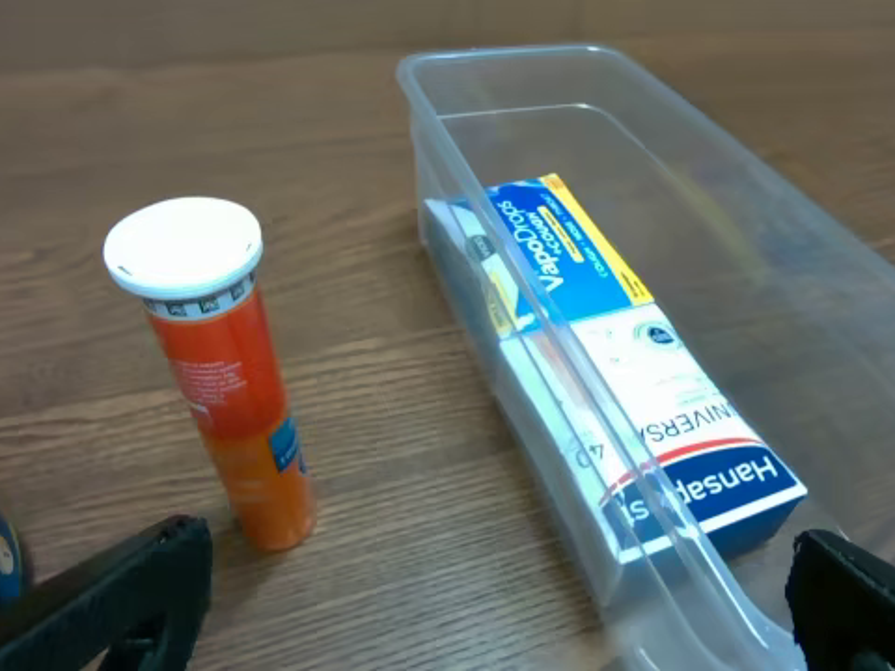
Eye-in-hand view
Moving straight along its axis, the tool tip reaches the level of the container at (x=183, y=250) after 6 centimeters.
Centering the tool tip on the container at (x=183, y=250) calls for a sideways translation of 7 centimeters left.
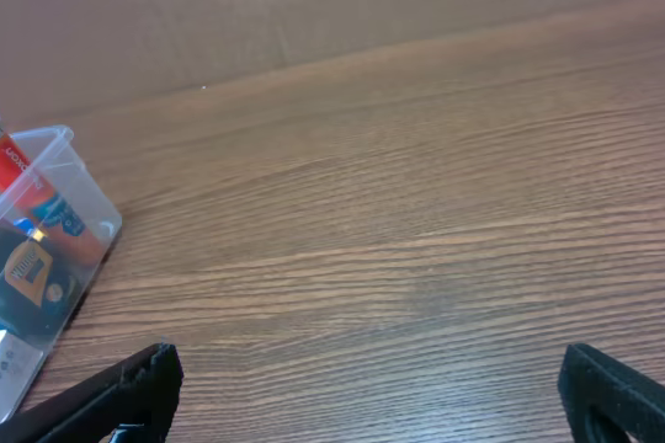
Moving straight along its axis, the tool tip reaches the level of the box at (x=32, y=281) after 17 centimeters.
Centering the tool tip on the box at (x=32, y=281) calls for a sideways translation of 24 centimeters left.
